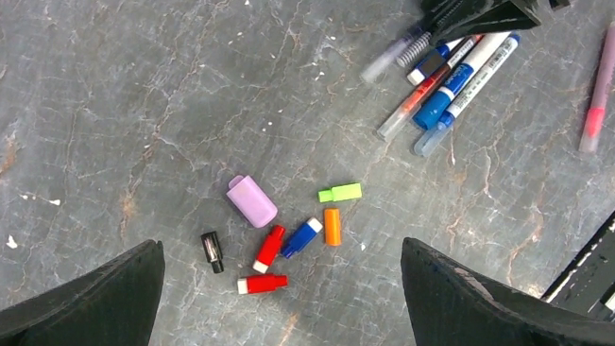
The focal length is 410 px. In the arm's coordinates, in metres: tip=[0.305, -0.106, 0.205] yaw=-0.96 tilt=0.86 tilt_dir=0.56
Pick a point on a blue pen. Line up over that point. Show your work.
Blue pen: at (311, 227)
Where the gripper would land: (268, 214)
Error right in the image ~ 0.035 m
Error up in the image ~ -0.011 m
Image right, in the arm's axes = (cos(yaw), sin(yaw)) = (cos(-0.96), sin(-0.96)) = (0.574, -0.819)
Image up, in the arm's axes = (-sin(yaw), cos(yaw)) = (0.819, 0.574)
Move = error right * image right + error up * image up = 0.035 * (0.574, -0.819) + (-0.011) * (0.819, 0.574) = (0.011, -0.035) m
Target = tip + move = (0.305, -0.106) + (0.011, -0.035) = (0.316, -0.141) m
Distance to move = sqrt(0.011**2 + (-0.035)**2) = 0.037 m
Lined up to begin with (within 0.02 m)? 0.037 >= 0.02, so no
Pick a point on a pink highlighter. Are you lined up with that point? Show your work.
Pink highlighter: at (247, 197)
Where the gripper would land: (268, 214)
Error right in the image ~ -0.016 m
Error up in the image ~ 0.014 m
Image right, in the arm's axes = (cos(yaw), sin(yaw)) = (cos(-0.96), sin(-0.96)) = (0.574, -0.819)
Image up, in the arm's axes = (-sin(yaw), cos(yaw)) = (0.819, 0.574)
Move = error right * image right + error up * image up = -0.016 * (0.574, -0.819) + 0.014 * (0.819, 0.574) = (0.002, 0.021) m
Target = tip + move = (0.305, -0.106) + (0.002, 0.021) = (0.307, -0.085) m
Distance to move = sqrt(0.002**2 + 0.021**2) = 0.021 m
Lined up (within 0.02 m)? 0.021 >= 0.02, so no
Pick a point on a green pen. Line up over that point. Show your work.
Green pen: at (345, 192)
Where the gripper would land: (268, 214)
Error right in the image ~ 0.064 m
Error up in the image ~ 0.018 m
Image right, in the arm's axes = (cos(yaw), sin(yaw)) = (cos(-0.96), sin(-0.96)) = (0.574, -0.819)
Image up, in the arm's axes = (-sin(yaw), cos(yaw)) = (0.819, 0.574)
Move = error right * image right + error up * image up = 0.064 * (0.574, -0.819) + 0.018 * (0.819, 0.574) = (0.051, -0.042) m
Target = tip + move = (0.305, -0.106) + (0.051, -0.042) = (0.356, -0.148) m
Distance to move = sqrt(0.051**2 + (-0.042)**2) = 0.066 m
Lined up to begin with (within 0.02 m)? 0.066 >= 0.02, so no
